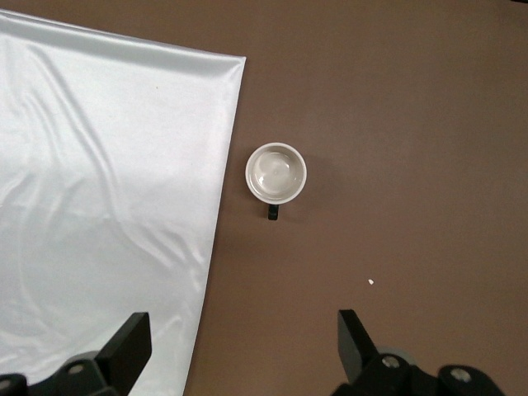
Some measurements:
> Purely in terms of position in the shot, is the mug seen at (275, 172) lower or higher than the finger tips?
Higher
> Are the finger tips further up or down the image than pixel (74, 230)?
Down
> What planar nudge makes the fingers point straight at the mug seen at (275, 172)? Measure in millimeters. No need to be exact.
33mm right, 59mm up
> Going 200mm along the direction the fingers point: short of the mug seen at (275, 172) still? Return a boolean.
True
